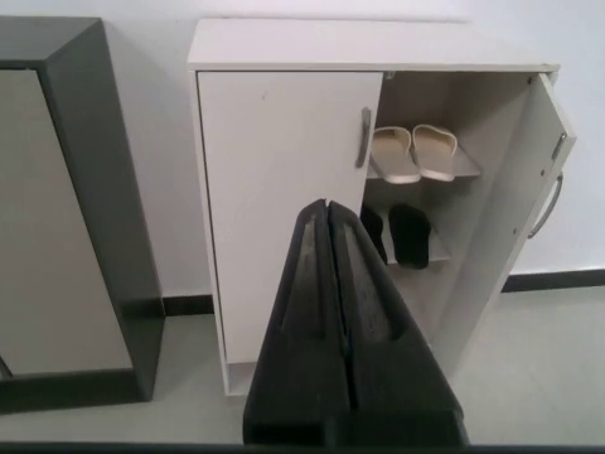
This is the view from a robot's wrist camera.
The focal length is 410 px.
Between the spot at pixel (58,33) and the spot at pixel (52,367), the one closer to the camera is the spot at pixel (58,33).
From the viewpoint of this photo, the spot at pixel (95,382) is 937 millimetres away.
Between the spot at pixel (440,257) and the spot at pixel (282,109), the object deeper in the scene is the spot at pixel (440,257).
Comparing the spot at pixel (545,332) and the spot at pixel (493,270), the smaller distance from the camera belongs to the spot at pixel (493,270).
